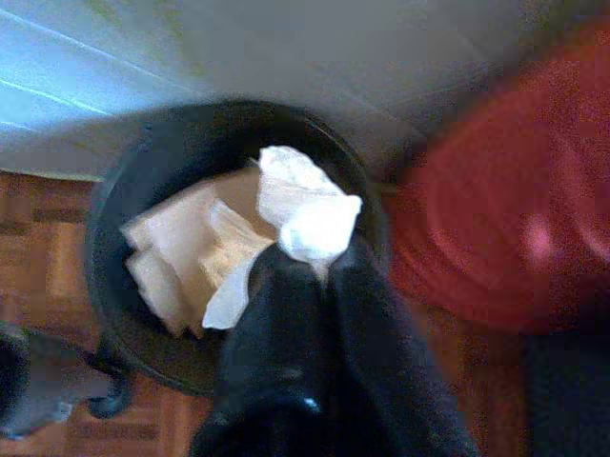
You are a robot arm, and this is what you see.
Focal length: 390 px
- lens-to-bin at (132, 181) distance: 39.7 centimetres
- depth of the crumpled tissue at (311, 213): 7.8 centimetres
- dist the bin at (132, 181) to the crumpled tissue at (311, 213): 36.8 centimetres
